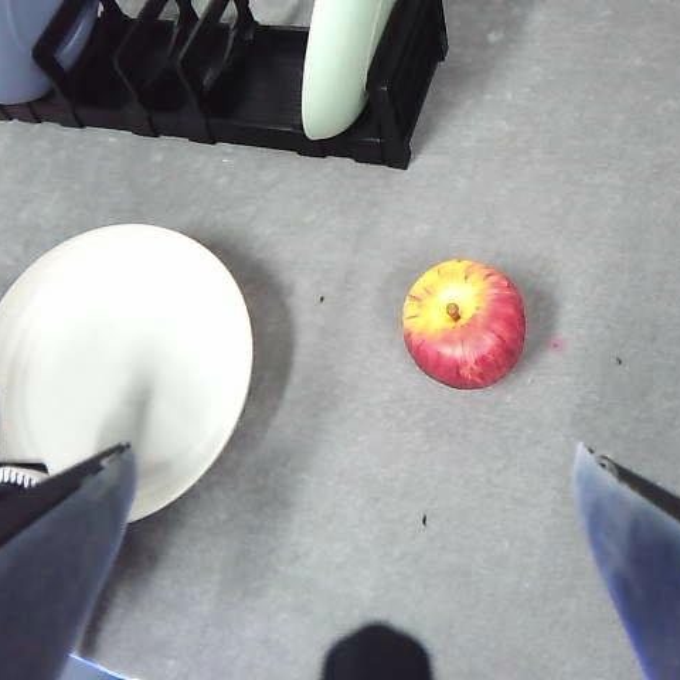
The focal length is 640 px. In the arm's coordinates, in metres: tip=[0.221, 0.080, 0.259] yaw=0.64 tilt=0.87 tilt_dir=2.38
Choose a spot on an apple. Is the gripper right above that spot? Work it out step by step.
Apple: pixel (465, 323)
Spot straight below the gripper: (455, 594)
Gap right in the image ≈ 0.018 m
Gap up in the image ≈ 0.129 m
Image right, in the arm's axes = (cos(yaw), sin(yaw)) = (cos(0.64), sin(0.64)) = (0.802, 0.597)
Image up, in the arm's axes = (-sin(yaw), cos(yaw)) = (-0.597, 0.802)
Move = gap right * image right + gap up * image up = 0.018 * (0.802, 0.597) + 0.129 * (-0.597, 0.802) = (-0.063, 0.114) m
New position = tip + move = (0.221, 0.080) + (-0.063, 0.114) = (0.158, 0.194) m
Length of the move = sqrt((-0.063)^2 + 0.114^2) = 0.130 m
Lined up (within 0.02 m)? 0.130 >= 0.02, so no
